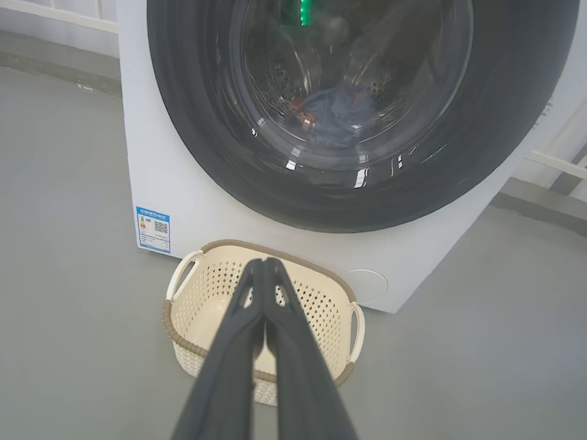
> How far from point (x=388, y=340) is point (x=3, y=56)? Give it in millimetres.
1450 millimetres
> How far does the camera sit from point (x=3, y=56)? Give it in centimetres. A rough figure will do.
89 centimetres
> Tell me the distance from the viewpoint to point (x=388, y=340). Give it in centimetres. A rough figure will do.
62 centimetres
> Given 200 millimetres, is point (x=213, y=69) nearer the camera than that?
No
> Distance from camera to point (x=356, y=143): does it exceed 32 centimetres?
Yes
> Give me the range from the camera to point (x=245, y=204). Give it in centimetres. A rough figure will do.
47 centimetres
